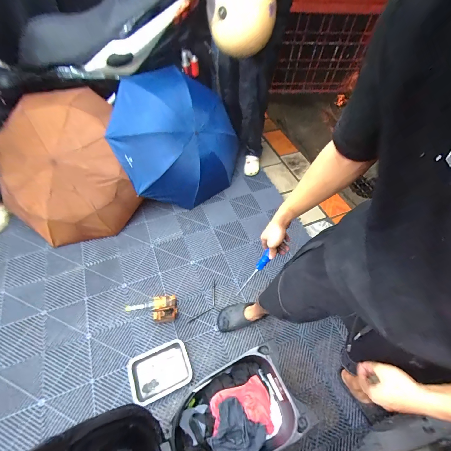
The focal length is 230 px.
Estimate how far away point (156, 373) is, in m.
1.044
